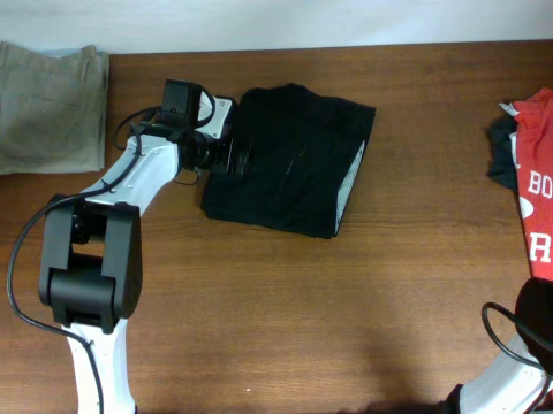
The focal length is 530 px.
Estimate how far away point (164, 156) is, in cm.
66.9
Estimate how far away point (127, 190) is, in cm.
57.6
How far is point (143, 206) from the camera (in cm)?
61.9
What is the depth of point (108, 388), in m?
0.62
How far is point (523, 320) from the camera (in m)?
0.54
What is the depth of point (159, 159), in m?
0.66
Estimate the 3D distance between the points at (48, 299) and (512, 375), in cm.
50.7
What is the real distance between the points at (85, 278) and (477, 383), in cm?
49.3
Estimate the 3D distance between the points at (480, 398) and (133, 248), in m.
0.46
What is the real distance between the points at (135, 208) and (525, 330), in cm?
41.3
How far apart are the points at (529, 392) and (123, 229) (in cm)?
47.8
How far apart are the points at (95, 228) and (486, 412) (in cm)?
51.2
